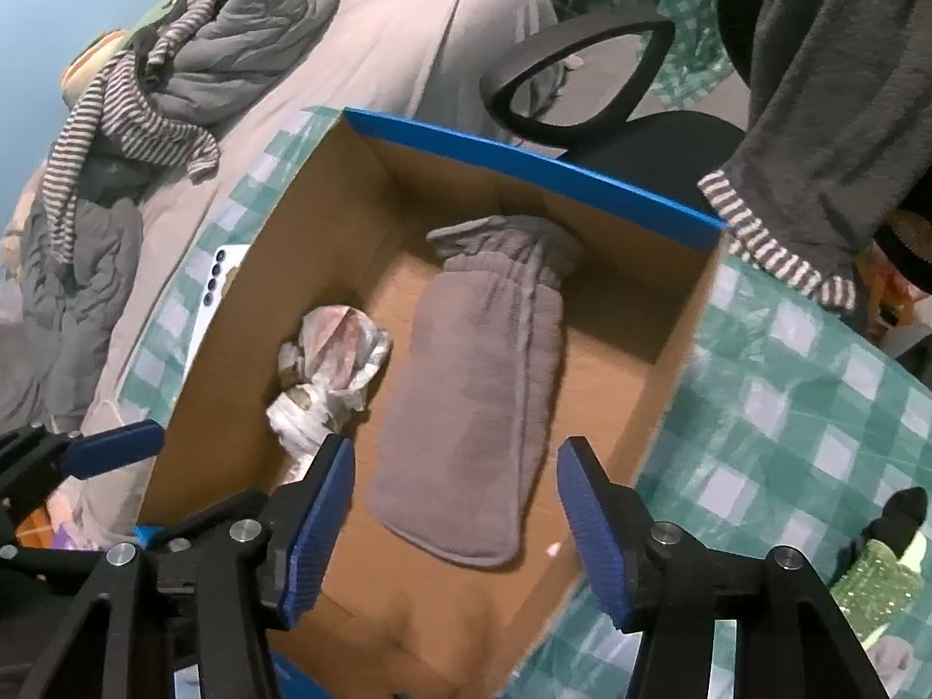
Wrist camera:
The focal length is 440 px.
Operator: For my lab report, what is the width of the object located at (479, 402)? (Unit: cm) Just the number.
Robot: 9.2
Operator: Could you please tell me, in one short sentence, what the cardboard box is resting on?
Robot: The box is on a green and white checked cloth.
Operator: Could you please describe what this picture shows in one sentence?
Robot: A robot's gripper with dark blue finger pads is held over an open cardboard box containing a grey fabric item and a crumpled whitish wrapper, on a green and white checked cloth.
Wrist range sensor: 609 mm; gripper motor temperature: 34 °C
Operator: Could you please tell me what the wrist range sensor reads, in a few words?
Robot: It reads 609 mm.
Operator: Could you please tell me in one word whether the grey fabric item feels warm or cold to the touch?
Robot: Unknown
